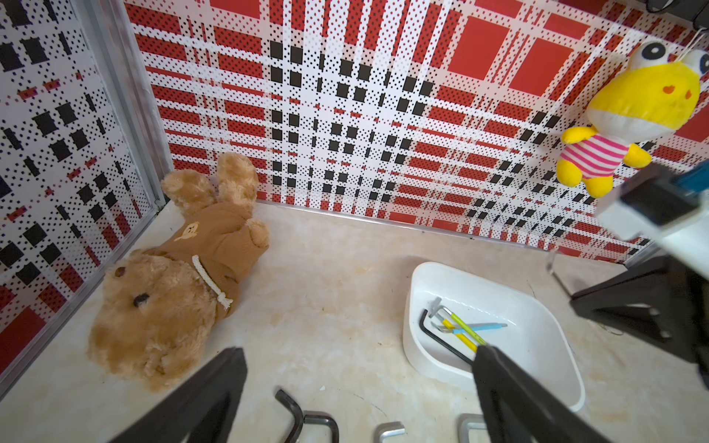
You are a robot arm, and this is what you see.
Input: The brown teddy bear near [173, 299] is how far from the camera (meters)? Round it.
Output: 0.27 meters
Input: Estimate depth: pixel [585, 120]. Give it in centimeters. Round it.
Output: 47 centimeters
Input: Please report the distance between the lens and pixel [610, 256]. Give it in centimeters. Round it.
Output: 70 centimeters
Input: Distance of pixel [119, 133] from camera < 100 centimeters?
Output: yep
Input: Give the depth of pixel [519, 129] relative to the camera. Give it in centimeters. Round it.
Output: 49 centimeters
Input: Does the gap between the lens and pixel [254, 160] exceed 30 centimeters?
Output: yep
